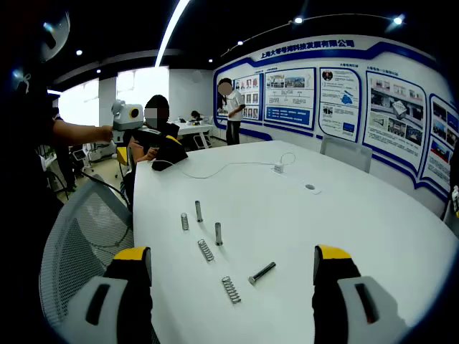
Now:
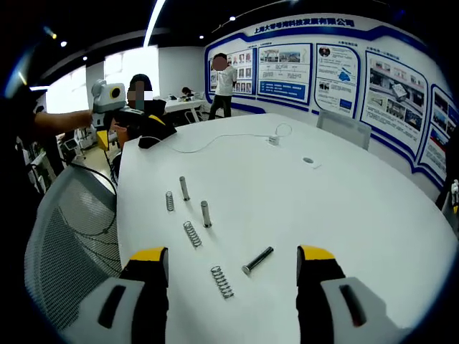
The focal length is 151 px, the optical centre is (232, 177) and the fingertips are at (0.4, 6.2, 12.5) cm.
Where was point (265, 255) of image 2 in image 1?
[268, 269]
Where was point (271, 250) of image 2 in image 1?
[273, 264]
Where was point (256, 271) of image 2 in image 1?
[260, 281]
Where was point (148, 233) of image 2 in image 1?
[163, 249]
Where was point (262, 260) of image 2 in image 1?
[266, 273]
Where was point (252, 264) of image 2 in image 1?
[257, 276]
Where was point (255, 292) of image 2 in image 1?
[260, 299]
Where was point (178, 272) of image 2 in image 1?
[193, 282]
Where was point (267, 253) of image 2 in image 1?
[270, 267]
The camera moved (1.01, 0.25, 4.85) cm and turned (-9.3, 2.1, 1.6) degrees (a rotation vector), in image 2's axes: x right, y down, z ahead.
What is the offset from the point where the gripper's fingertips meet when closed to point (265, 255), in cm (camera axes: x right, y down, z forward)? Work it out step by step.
Match in image 1: (268, 269)
Lens distortion: too large to triangulate
Estimated depth: about 20.9 cm
Right of the camera: about 5.2 cm
Down from the camera: about 12.2 cm
Offset = (right, down, depth) - fingertips = (5.2, 12.2, 20.9) - (0.4, 6.2, 12.5) = (4.8, 6.0, 8.4) cm
Between the fingers? no
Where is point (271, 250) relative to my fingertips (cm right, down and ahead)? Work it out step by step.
Match in image 1: (273, 264)
Lens distortion: too large to triangulate
Estimated depth: about 21.7 cm
Right of the camera: about 6.3 cm
Down from the camera: about 11.7 cm
Offset = (right, down, depth) - fingertips = (6.3, 11.7, 21.7) - (0.4, 6.2, 12.5) = (5.9, 5.5, 9.2) cm
Between the fingers? no
